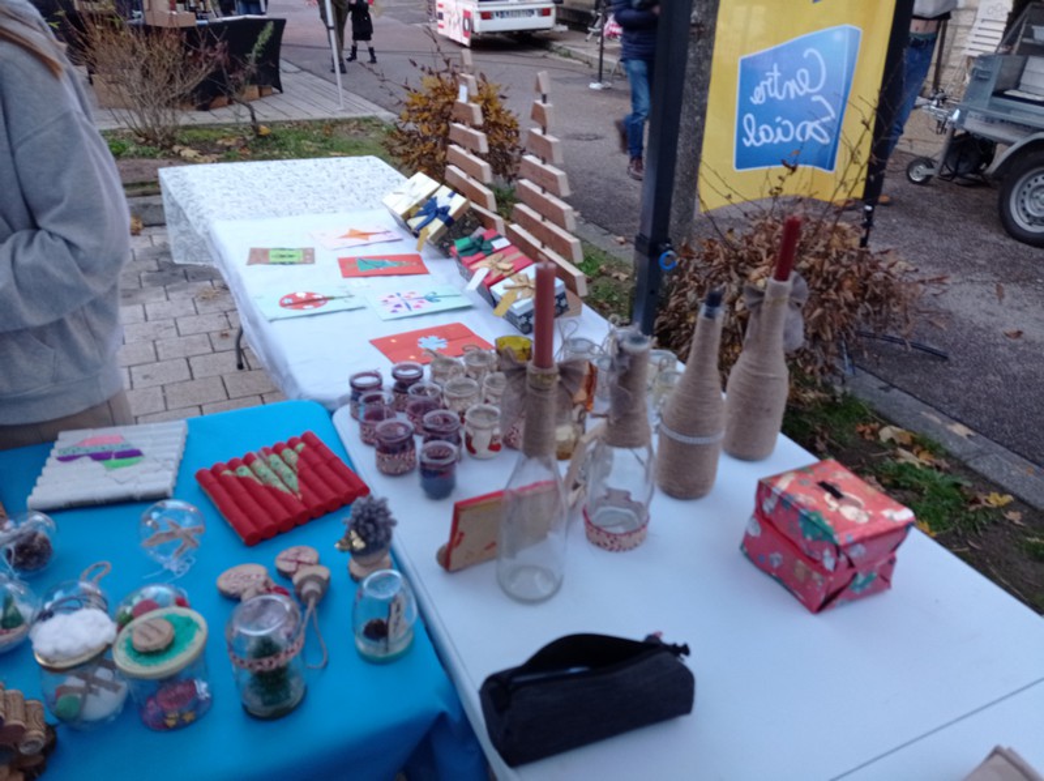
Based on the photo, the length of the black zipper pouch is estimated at 8 in.
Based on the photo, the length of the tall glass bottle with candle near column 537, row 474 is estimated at 16 in.
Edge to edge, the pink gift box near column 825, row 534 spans 7 in.
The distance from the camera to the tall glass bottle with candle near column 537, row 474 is 46 in.
